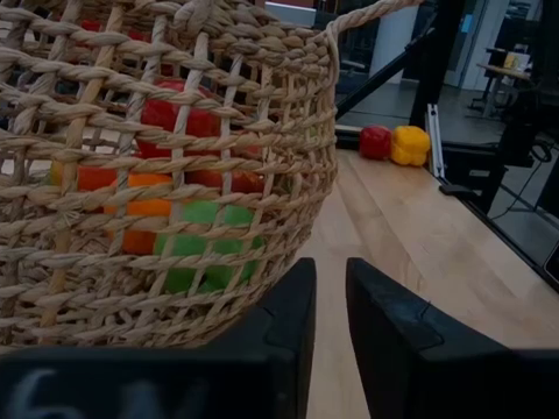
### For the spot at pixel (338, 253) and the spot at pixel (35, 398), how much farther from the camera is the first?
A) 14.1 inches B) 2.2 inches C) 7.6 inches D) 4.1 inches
A

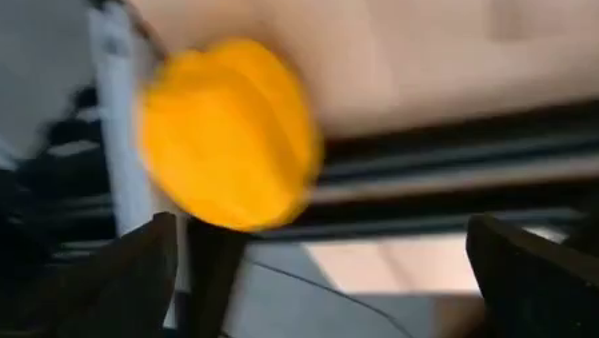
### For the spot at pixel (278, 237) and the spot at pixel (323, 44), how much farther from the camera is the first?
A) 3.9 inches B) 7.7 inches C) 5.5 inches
A

